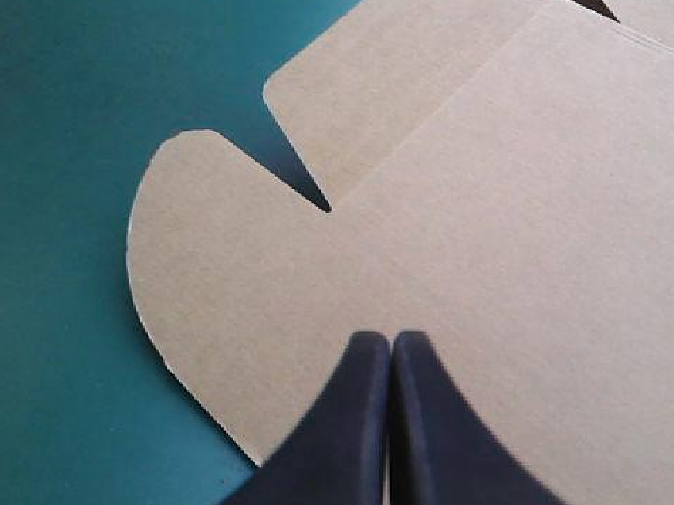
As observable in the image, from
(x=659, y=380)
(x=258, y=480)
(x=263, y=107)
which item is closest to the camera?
(x=258, y=480)

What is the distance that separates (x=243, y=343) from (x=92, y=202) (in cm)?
12.8

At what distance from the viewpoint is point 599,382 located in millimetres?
274

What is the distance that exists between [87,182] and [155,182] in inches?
2.16

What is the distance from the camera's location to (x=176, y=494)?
0.280 metres

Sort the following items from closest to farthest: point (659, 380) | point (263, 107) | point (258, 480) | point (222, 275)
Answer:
point (258, 480)
point (659, 380)
point (222, 275)
point (263, 107)

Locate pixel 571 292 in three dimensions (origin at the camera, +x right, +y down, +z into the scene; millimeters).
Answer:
(98, 17, 291)

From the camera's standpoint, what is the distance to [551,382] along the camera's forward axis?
277 millimetres

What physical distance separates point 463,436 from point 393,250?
0.748ft

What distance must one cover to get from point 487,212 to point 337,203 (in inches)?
2.76

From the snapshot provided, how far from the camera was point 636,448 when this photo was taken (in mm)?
262

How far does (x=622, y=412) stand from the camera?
0.878ft

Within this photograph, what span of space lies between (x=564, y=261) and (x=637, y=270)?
0.030 meters

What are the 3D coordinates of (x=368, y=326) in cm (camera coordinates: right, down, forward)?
(1.3, 3.1, 30.1)

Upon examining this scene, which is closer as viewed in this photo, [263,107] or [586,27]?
[586,27]

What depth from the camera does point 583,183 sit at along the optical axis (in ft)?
1.022

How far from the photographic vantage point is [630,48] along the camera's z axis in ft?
1.116

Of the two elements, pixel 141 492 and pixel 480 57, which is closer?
pixel 141 492

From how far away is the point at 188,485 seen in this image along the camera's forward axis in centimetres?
28.2

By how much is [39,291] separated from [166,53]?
202mm

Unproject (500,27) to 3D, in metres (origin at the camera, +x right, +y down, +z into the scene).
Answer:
(0.087, -0.120, 0.364)

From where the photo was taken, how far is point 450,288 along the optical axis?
301 mm

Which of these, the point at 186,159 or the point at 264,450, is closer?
the point at 264,450
